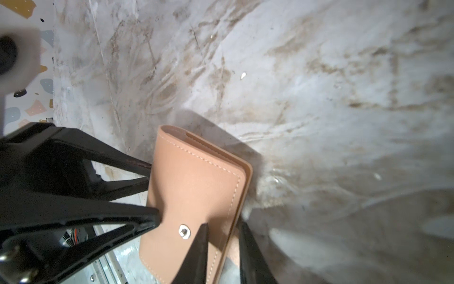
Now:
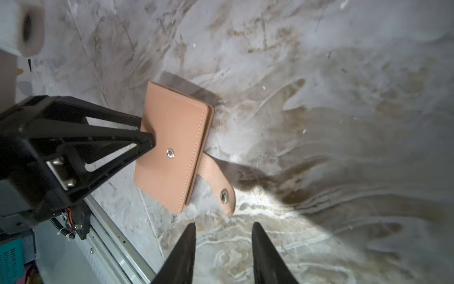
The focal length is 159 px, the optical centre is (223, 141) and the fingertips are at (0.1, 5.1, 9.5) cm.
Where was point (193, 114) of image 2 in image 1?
[222, 182]
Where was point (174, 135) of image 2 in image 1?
[192, 207]
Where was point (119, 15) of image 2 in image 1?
[141, 20]
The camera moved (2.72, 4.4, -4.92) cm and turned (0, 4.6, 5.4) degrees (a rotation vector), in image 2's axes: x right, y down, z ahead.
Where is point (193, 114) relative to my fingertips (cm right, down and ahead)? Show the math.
In image 1: (222, 182)
Lens distortion: small
Without the rotation = (222, 182) rotated by (0, -4.6, -5.4) degrees = (213, 183)
Parallax in y = 183 - 114 = 69 px
Pixels from centre = 183 - 141 = 42 px
Depth = (focal length * move down - pixels from centre * move ahead) / parallax = (159 * 4.4 - 42 * (-4.92)) / 69 = (699.6 - (-206.64)) / 69 = 906.24 / 69 = 13.1 cm
Right of the camera = (x - centre x) * depth / focal length = (193 - 223) * 13.1 / 159 = -2.5 cm
Down from the camera = (y - centre y) * depth / focal length = (114 - 141) * 13.1 / 159 = -2.2 cm
Offset = (right, down, depth) - fingertips = (-2.5, -2.2, 13.1) - (0.1, 5.1, 9.5) = (-2.6, -7.3, 3.6) cm
Between the fingers? no
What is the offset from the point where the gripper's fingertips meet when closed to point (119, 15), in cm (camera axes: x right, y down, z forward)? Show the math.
In image 1: (141, 20)
Lens distortion: small
Without the rotation = (141, 20) rotated by (0, -4.6, -5.4) degrees = (112, 23)
Parallax in y = 23 - 15 = 8 px, too small to triangulate
Depth: about 19.5 cm
Right of the camera: about -12.9 cm
Down from the camera: about -14.4 cm
Offset = (right, down, depth) - fingertips = (-12.9, -14.4, 19.5) - (0.1, 5.1, 9.5) = (-13.0, -19.5, 10.0) cm
Between the fingers? no
